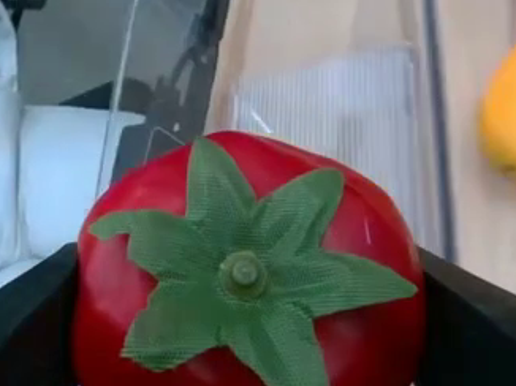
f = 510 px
camera depth of the red tomato located at [249, 306]: 0.08 m.
